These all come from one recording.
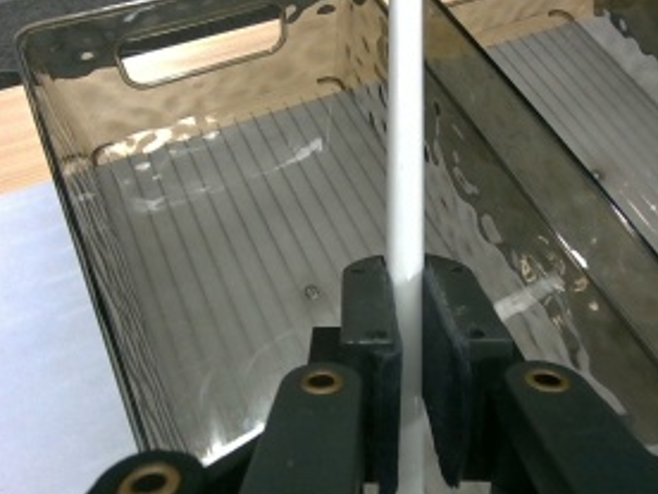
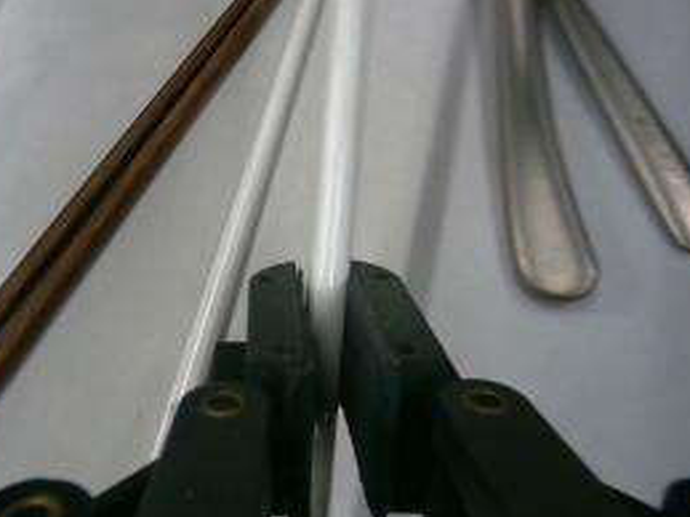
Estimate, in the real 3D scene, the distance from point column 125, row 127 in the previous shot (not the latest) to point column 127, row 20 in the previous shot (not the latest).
Roughly 6.2cm
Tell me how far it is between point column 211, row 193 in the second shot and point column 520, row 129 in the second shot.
Roughly 8.6cm
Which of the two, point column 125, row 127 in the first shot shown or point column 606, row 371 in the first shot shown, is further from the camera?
Point column 125, row 127 in the first shot shown
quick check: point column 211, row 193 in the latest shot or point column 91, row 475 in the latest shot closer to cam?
Point column 91, row 475 in the latest shot
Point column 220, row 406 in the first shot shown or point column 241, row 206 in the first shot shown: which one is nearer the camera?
Point column 220, row 406 in the first shot shown
